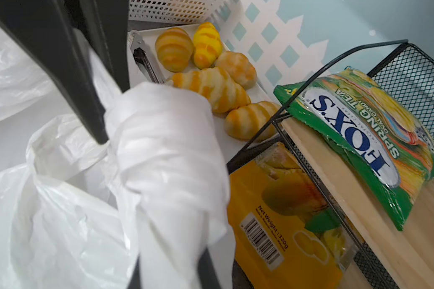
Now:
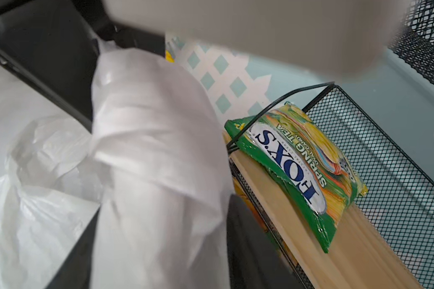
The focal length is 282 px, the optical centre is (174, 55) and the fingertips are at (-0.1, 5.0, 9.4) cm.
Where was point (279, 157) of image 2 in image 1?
[339, 125]
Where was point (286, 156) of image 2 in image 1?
[348, 123]
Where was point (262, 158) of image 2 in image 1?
[318, 125]
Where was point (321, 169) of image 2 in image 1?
[392, 138]
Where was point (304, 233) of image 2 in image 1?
[372, 208]
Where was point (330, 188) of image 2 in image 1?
[404, 159]
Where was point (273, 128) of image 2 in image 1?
[332, 93]
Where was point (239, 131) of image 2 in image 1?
[290, 97]
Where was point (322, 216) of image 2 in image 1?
[394, 190]
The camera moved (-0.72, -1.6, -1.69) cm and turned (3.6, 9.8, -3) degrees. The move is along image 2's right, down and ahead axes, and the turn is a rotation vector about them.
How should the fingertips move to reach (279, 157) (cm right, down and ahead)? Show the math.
In image 1: (339, 125)
Lens distortion: small, but non-square pixels can throw off triangulation
Estimated depth ~ 28.9 cm
Right of the camera ~ 10.8 cm
Down from the camera ~ 9.9 cm
Offset = (right, down, depth) - fingertips = (10.8, 9.9, 28.9) - (-0.1, 5.0, 9.4) = (10.9, 4.9, 19.5) cm
Between the fingers? no
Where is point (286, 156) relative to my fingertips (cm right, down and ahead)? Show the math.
In image 1: (348, 123)
Lens distortion: small, but non-square pixels can throw off triangulation
Estimated depth ~ 29.1 cm
Right of the camera ~ 11.6 cm
Down from the camera ~ 9.8 cm
Offset = (right, down, depth) - fingertips = (11.6, 9.8, 29.1) - (-0.1, 5.0, 9.4) = (11.7, 4.8, 19.7) cm
Between the fingers? no
